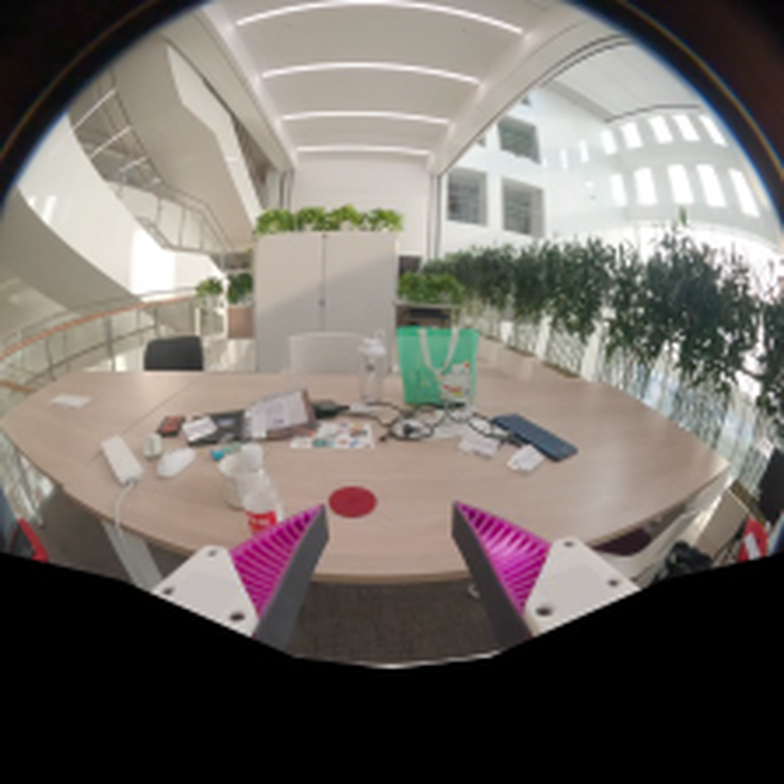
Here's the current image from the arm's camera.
- Teleop here, how wide is the green container so I can set the jaws? In centimetres, please.
- 23.3 cm or so.
- Could you work out the distance between the green container at (435, 365) and the red disc at (348, 502)? In centimetres, please.
- The distance is about 55.6 cm.
- Depth of the red disc from the viewer? In centimetres, please.
- 52.4 cm from the camera.
